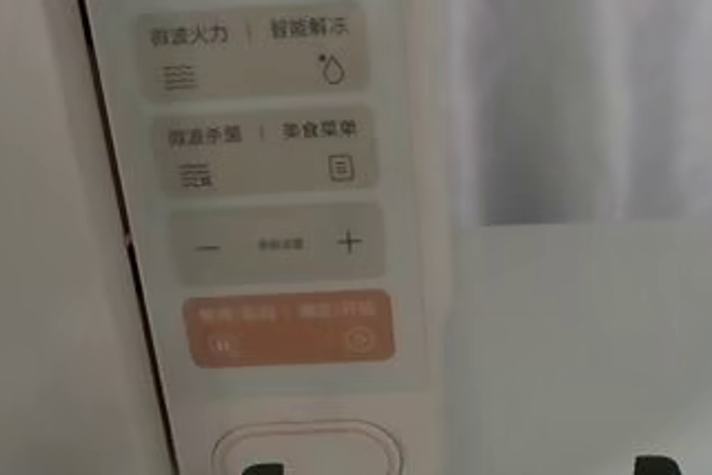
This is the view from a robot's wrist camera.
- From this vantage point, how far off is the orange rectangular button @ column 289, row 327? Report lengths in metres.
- Its depth is about 0.248 metres.
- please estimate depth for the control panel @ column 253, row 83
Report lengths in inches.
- About 8.7 inches.
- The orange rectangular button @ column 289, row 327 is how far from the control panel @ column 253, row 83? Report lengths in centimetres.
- 7.1 centimetres
